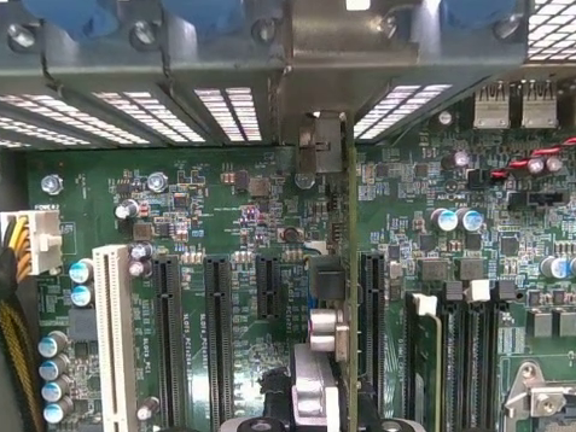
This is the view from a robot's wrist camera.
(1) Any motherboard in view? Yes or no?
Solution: Yes.
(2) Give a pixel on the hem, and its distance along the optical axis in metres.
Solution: This photo doesn't show any hem.
